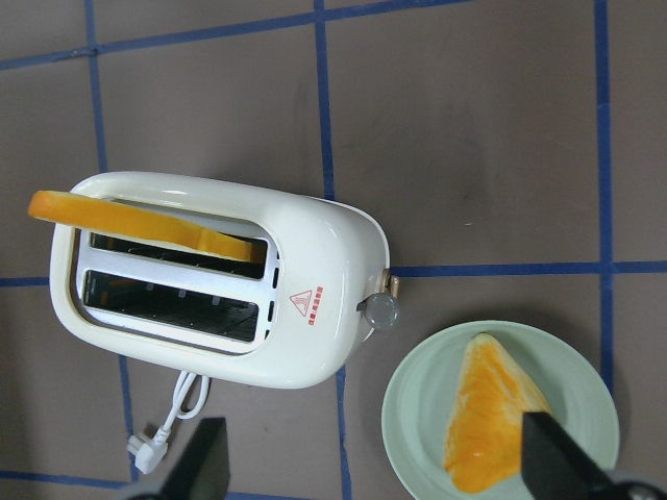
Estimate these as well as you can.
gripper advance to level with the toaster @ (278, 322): 14.6 centimetres
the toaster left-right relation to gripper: left
